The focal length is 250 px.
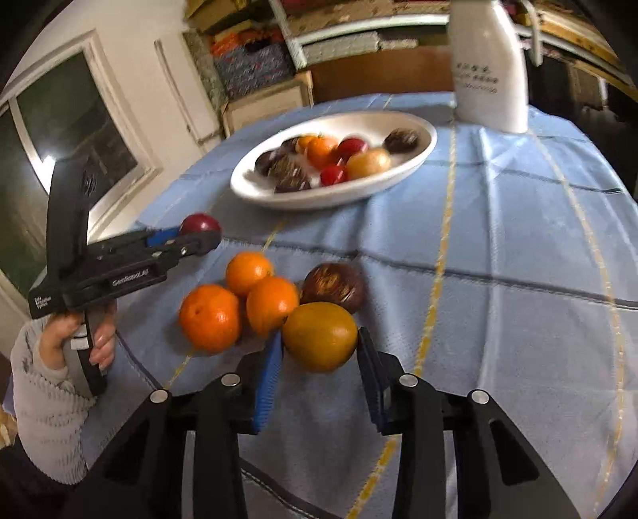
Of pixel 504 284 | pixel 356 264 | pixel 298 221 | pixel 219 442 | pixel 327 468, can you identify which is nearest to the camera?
pixel 219 442

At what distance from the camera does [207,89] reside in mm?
1134

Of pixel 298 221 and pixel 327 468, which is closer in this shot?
pixel 327 468

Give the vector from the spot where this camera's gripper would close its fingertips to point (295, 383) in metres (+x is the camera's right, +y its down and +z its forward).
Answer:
(-0.016, 0.028, 0.003)

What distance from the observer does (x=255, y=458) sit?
0.341ft

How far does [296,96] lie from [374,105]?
2.655 feet

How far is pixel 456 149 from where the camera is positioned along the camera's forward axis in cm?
25.5

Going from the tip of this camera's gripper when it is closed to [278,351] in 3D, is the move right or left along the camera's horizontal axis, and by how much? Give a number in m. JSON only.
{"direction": "left", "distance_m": 0.020}

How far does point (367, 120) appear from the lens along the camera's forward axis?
0.328 metres

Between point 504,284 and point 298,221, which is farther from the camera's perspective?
point 298,221

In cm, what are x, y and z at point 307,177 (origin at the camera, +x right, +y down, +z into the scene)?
(-1.3, -9.5, 23.2)

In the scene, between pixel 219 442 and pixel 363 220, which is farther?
pixel 363 220

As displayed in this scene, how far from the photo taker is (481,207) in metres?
0.180

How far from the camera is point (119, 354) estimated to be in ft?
0.620

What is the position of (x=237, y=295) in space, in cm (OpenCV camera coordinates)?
(-5.9, 1.7, 16.7)

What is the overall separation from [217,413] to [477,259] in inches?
6.92

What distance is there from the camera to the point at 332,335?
104 millimetres

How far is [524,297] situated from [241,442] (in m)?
0.197

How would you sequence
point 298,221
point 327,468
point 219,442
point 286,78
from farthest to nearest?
point 286,78 → point 298,221 → point 327,468 → point 219,442

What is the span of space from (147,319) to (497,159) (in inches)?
17.37

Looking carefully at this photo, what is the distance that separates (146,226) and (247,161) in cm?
25.7

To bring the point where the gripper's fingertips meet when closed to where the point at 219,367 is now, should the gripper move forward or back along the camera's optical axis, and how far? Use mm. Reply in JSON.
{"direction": "forward", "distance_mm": 23}

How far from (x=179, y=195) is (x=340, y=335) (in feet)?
1.574

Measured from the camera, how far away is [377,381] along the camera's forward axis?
0.077 m

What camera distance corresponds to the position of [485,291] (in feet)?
0.438

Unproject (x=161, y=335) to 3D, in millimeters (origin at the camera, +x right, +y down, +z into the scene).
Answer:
(-148, 59, 189)

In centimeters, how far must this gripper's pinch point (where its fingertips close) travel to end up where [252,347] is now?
5.7
